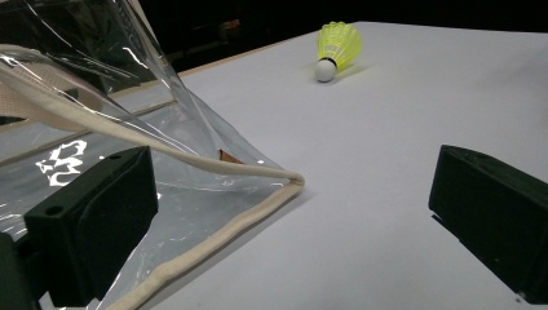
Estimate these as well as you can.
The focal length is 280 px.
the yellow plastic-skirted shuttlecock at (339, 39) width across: 2.3 in
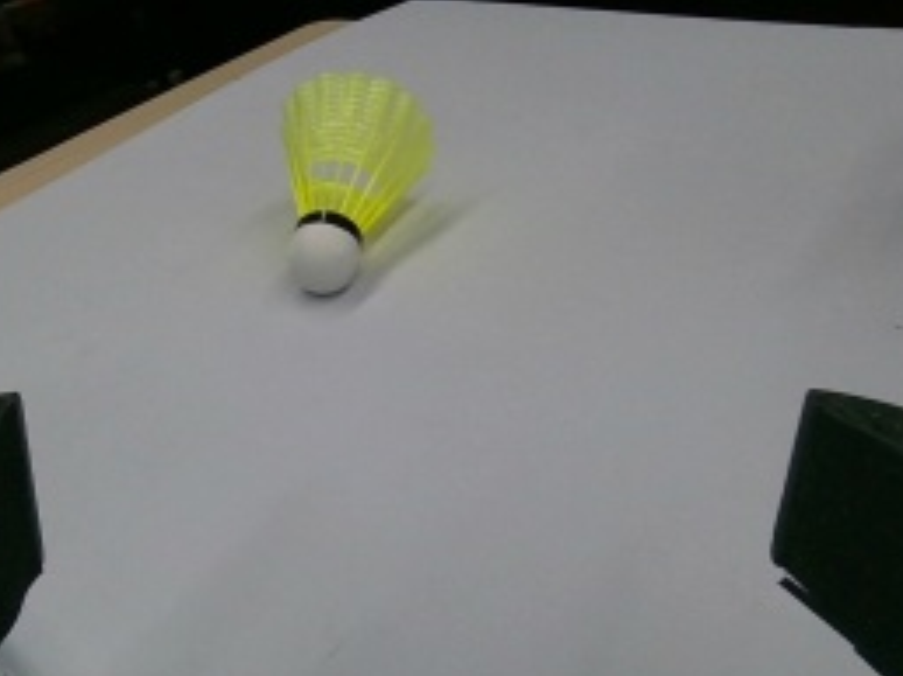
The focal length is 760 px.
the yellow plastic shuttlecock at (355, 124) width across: 2.0 in
